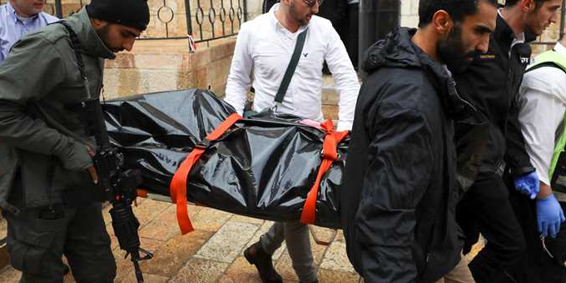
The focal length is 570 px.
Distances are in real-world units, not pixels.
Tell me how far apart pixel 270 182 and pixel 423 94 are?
0.93 m

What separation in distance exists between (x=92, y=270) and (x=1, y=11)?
1.86 m

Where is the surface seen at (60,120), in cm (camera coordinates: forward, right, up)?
(248, -94, 9)

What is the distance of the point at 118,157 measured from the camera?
2.54 meters

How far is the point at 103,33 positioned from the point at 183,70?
3.57 metres

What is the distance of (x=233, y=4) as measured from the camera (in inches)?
362

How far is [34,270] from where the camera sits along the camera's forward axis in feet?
8.32

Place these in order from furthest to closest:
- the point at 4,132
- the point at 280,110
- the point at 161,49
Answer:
the point at 161,49 → the point at 280,110 → the point at 4,132

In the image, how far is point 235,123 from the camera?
9.13 ft

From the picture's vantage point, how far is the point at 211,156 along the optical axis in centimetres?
262

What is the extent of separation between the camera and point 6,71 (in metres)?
2.28

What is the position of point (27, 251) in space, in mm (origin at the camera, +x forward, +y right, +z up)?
(2497, -1085, -473)

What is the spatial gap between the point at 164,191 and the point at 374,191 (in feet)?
4.03

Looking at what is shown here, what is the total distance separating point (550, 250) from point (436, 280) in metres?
1.13

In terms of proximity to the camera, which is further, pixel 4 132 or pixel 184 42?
pixel 184 42

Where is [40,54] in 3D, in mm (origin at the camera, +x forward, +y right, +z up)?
(2307, -947, 340)

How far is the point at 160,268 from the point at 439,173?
2520 mm

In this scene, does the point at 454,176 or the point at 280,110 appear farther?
the point at 280,110

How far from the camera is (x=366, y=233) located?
1754mm

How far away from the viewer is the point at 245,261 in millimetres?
3961

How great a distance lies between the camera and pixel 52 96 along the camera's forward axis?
2437mm

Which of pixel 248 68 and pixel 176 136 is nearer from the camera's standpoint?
pixel 176 136

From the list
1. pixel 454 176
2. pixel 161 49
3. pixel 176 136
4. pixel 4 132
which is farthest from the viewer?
pixel 161 49
